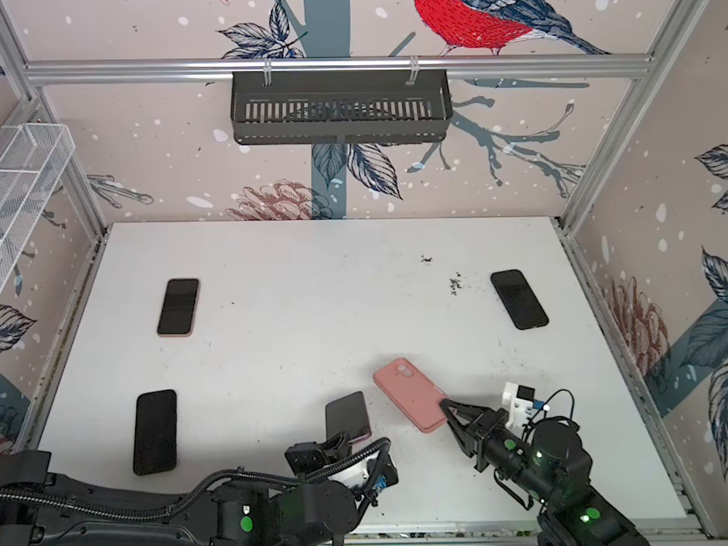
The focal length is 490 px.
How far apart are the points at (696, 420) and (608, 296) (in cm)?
33.5
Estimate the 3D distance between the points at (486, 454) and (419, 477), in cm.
15.7
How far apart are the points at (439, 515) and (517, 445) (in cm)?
19.7
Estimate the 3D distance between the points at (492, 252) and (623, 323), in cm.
31.5
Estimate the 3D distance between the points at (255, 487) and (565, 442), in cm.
39.7
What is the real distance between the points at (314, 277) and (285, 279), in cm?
6.8
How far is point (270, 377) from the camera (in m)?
0.955
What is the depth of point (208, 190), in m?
1.233
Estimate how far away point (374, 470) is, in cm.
84.9
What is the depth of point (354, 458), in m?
0.514
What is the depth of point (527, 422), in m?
0.761
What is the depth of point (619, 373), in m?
0.980
